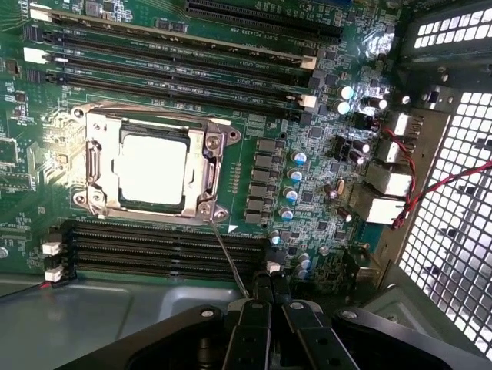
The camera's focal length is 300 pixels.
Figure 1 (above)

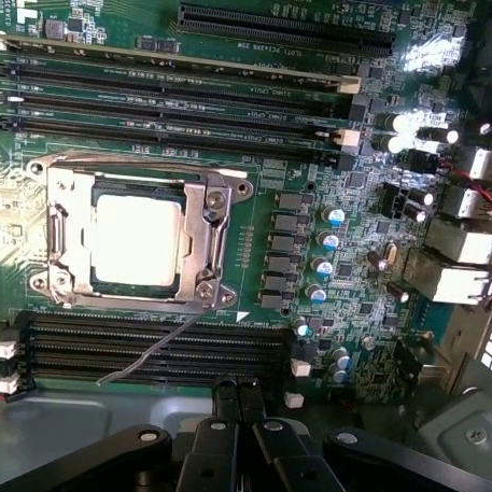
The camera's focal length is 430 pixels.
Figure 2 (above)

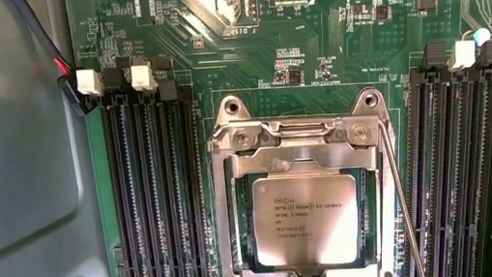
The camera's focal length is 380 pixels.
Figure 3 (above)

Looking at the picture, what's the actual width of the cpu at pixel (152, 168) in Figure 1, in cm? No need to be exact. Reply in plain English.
About 4 cm, judging by the image.
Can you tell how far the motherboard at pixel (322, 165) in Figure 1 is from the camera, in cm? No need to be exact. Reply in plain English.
Somewhere near 21 cm.
